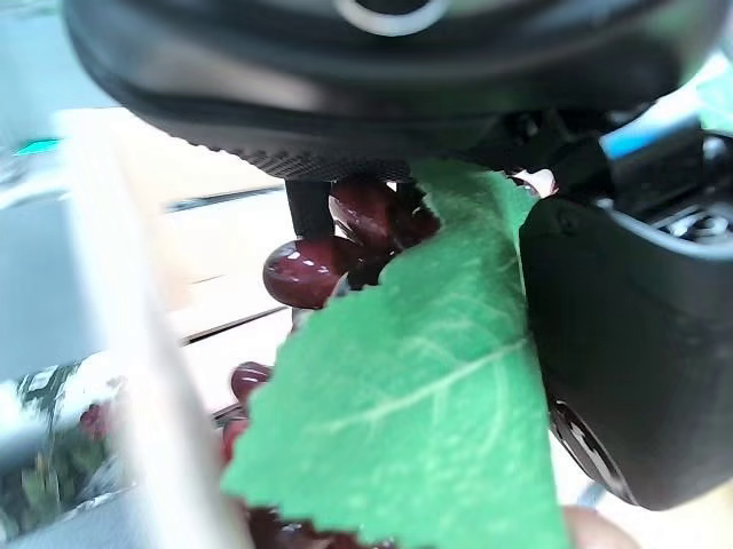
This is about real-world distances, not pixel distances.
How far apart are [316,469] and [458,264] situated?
0.042 metres

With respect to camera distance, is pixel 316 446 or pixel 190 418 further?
pixel 190 418

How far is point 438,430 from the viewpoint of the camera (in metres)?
0.054

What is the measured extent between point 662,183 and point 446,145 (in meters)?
0.033

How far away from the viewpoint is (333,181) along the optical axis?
0.293 ft

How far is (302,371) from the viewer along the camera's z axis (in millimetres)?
60

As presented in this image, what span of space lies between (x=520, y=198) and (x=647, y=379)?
3.8cm

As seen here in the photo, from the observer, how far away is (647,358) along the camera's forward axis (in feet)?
0.165

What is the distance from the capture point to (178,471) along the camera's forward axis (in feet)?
0.284

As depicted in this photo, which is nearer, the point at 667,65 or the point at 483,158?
the point at 667,65

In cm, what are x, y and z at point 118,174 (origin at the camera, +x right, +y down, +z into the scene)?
(-15.4, -6.5, 20.0)

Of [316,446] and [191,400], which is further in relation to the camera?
[191,400]

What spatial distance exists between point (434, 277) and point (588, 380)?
0.033m

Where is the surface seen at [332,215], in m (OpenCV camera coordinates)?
(-0.014, -0.020, 0.094)

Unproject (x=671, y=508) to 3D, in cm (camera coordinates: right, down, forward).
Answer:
(5.2, 4.0, 6.2)

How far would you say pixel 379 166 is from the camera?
7.6 centimetres

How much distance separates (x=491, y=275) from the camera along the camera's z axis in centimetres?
6.2

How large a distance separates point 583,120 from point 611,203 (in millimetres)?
13

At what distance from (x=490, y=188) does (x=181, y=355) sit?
119 millimetres

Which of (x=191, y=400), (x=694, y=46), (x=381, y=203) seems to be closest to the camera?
(x=694, y=46)

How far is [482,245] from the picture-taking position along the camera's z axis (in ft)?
0.209

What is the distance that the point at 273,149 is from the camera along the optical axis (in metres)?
0.062

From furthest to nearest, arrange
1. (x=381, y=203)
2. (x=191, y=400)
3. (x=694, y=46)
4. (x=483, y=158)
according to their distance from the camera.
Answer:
(x=191, y=400), (x=381, y=203), (x=483, y=158), (x=694, y=46)
